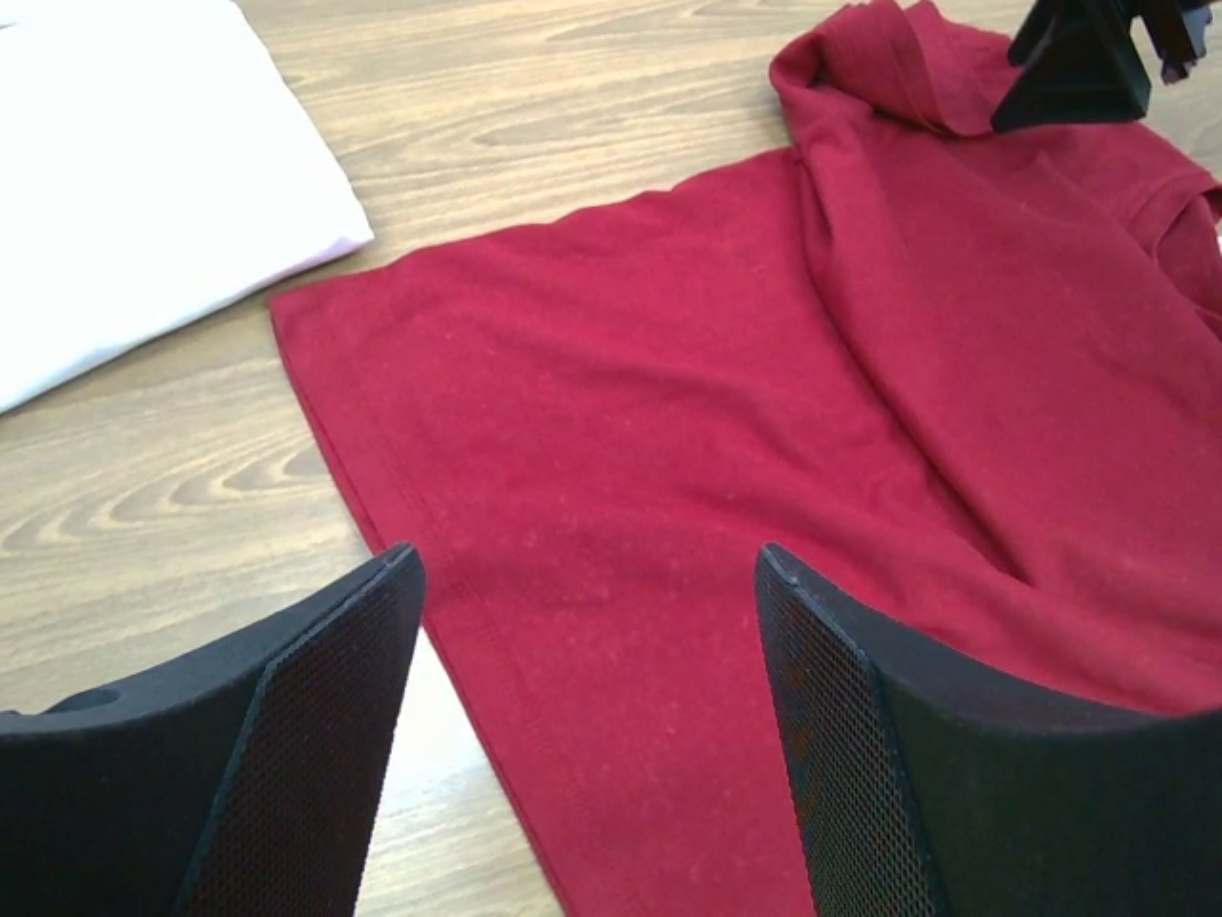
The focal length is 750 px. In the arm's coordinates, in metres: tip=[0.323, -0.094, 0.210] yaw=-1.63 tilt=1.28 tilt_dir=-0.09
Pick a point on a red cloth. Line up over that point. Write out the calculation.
Red cloth: at (905, 348)
Going straight down, the gripper lands at: (564, 681)
Offset right in the picture ≈ 0.177 m
Offset up in the picture ≈ 0.171 m
Picture right, in the arm's axes = (cos(yaw), sin(yaw)) = (cos(-1.63), sin(-1.63)) = (-0.059, -0.998)
Picture up, in the arm's axes = (-sin(yaw), cos(yaw)) = (0.998, -0.059)
Move = offset right × picture right + offset up × picture up = 0.177 × (-0.059, -0.998) + 0.171 × (0.998, -0.059) = (0.160, -0.187) m
New position = tip + move = (0.323, -0.094) + (0.160, -0.187) = (0.483, -0.281) m
Length of the move = √(0.160² + (-0.187)²) = 0.246 m
Lined up already (within 0.02 m)? 0.246 ≥ 0.02, so no
